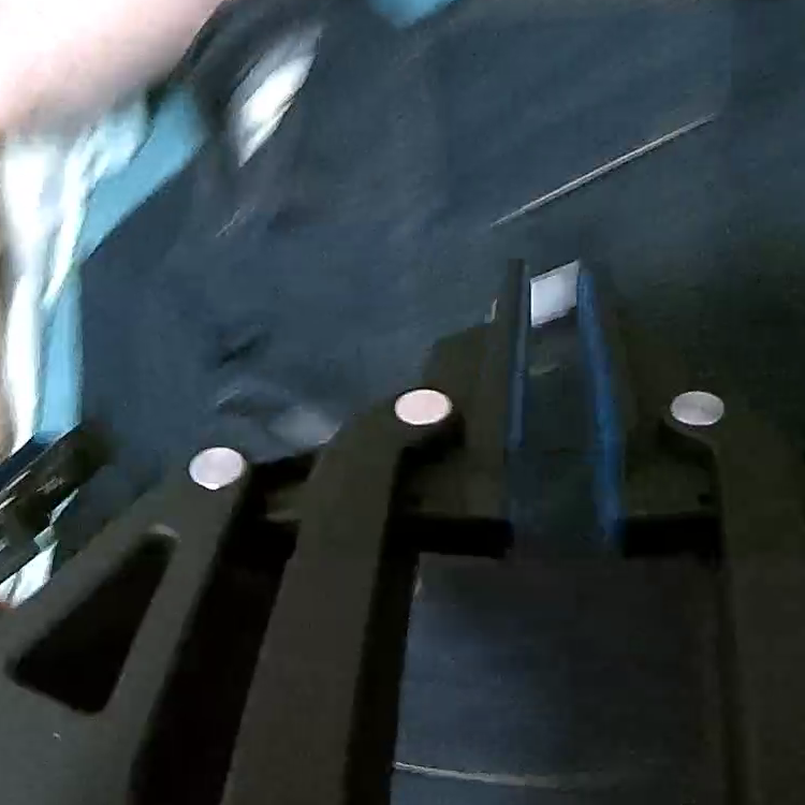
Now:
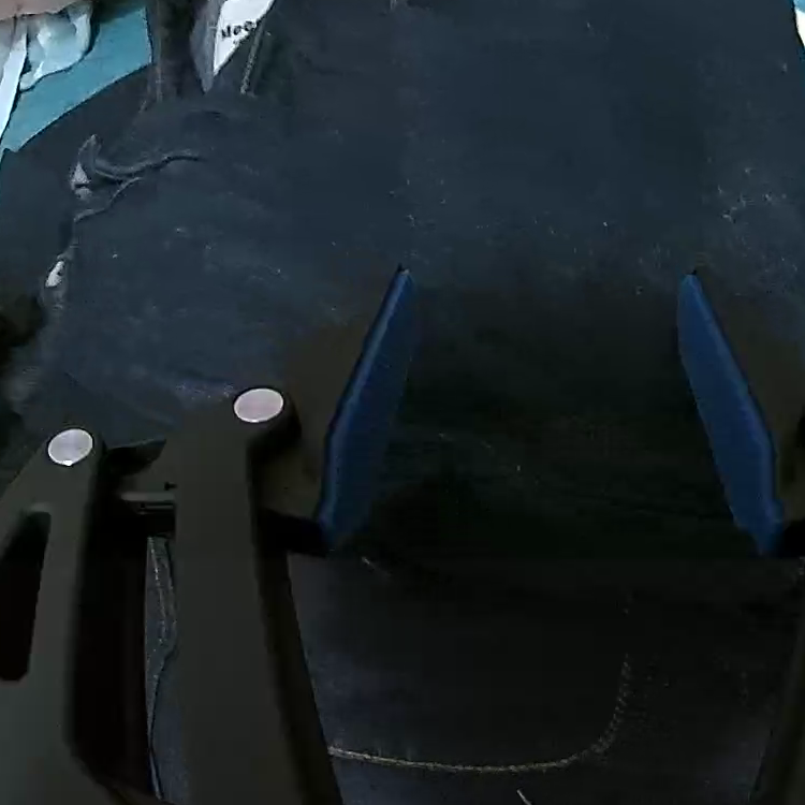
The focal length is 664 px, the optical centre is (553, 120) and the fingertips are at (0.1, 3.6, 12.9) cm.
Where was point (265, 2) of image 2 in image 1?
[298, 77]
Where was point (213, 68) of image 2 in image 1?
[251, 151]
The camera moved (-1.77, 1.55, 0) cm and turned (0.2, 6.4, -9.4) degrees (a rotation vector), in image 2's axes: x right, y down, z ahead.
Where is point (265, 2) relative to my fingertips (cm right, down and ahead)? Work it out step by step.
Same point in image 1: (298, 77)
Lens distortion: too large to triangulate
Depth by eye ≈ 29.4 cm
Right of the camera ≈ -13.8 cm
Down from the camera ≈ -5.7 cm
From the fingertips = (right, down, depth) − fingertips = (-13.8, -5.7, 29.4) − (0.1, 3.6, 12.9) = (-13.9, -9.3, 16.5) cm
Between the fingers? no
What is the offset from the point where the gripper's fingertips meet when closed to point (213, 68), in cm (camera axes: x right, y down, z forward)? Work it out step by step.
Same point in image 1: (251, 151)
Lens distortion: too large to triangulate
Depth by eye ≈ 28.8 cm
Right of the camera ≈ -16.4 cm
Down from the camera ≈ -2.5 cm
From the fingertips = (right, down, depth) − fingertips = (-16.4, -2.5, 28.8) − (0.1, 3.6, 12.9) = (-16.5, -6.1, 15.9) cm
Between the fingers? no
